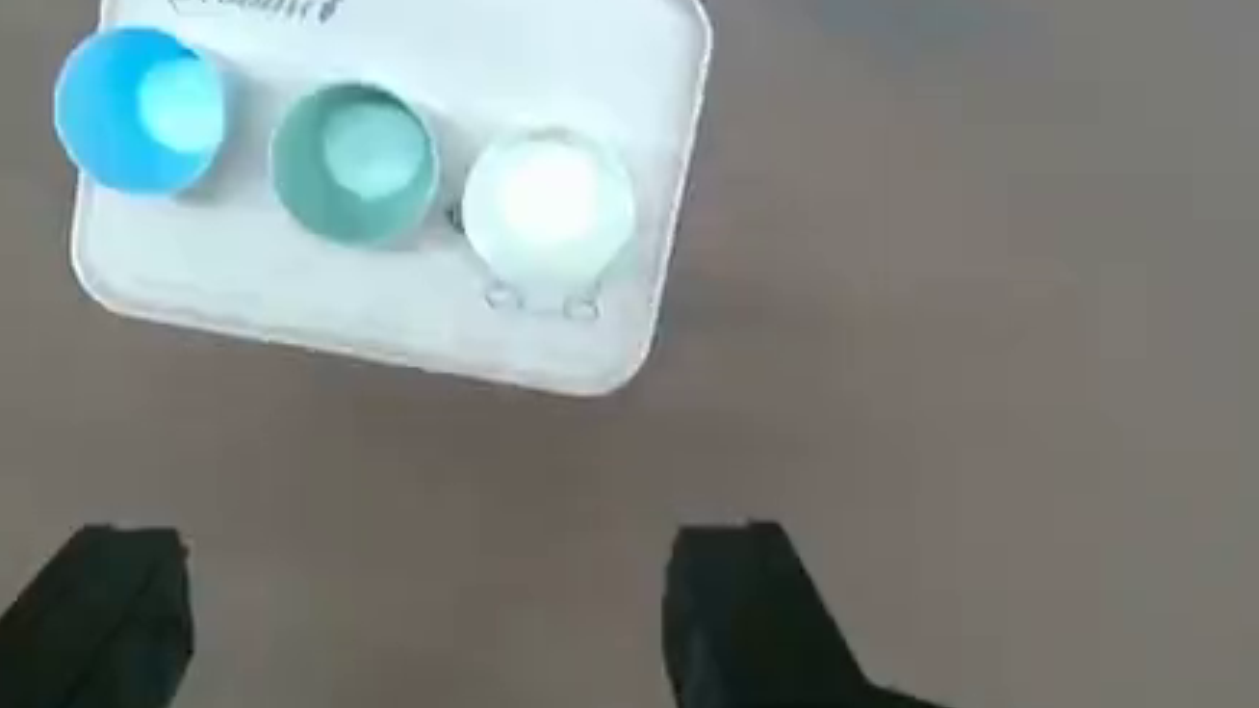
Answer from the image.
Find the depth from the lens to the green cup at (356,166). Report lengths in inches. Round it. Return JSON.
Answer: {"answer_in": 22}
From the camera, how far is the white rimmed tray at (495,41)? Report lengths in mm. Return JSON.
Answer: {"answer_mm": 574}
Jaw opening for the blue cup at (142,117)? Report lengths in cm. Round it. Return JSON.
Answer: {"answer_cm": 7}
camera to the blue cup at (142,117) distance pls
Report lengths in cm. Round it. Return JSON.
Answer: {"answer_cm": 52}
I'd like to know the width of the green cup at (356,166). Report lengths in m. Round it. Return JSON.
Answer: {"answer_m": 0.08}
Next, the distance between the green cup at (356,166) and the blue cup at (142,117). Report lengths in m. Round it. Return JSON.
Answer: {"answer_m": 0.10}
